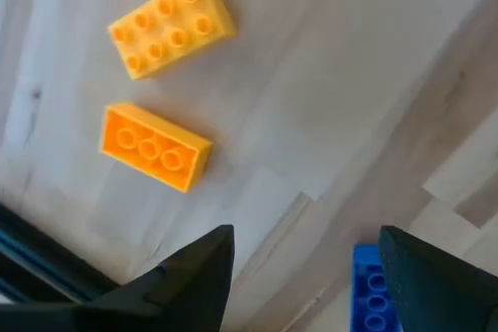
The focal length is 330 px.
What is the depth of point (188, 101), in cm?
21.0
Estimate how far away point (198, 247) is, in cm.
8.6
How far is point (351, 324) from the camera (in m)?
0.22
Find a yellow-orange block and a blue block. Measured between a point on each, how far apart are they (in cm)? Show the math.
Yellow-orange block: at (146, 142), depth ~ 20.4 cm
Blue block: at (376, 329), depth ~ 21.5 cm
Gap in the image plane ~ 19.0 cm
Depth gap = 21.5 - 20.4 = 1.1 cm
Total distance = sqrt(gap in the image plane**2 + depth gap**2) = sqrt(19.0**2 + 1.1**2) = 19.0 cm
